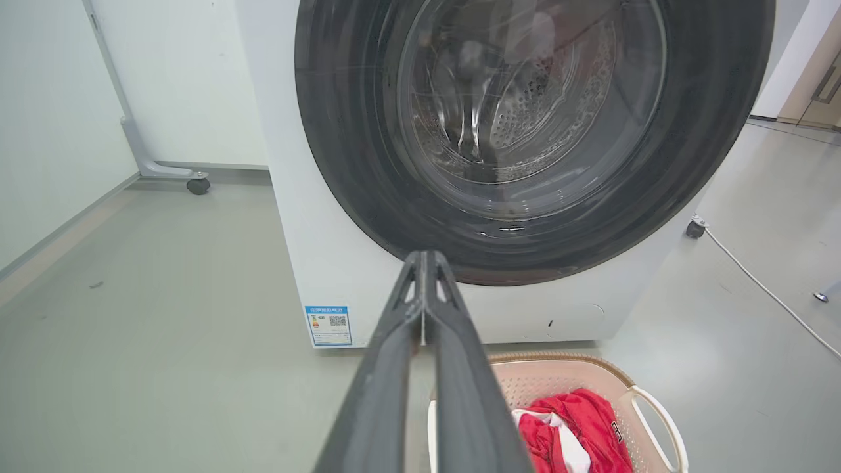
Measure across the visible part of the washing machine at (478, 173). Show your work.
Real size ≈ 55.8 cm
Edges: (271, 173), (713, 173)
Size in pixels = 713 - 271 = 442 px
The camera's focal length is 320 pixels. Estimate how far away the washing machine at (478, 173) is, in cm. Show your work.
Distance = focal length * real size / size in pixels = 320 * 55.8 / 442 = 40.4 cm
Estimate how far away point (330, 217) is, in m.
0.429
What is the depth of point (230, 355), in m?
0.617
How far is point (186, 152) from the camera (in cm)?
112.6
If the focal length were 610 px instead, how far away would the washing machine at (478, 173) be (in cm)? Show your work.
Distance = focal length * real size / size in pixels = 610 * 55.8 / 442 = 77.0 cm
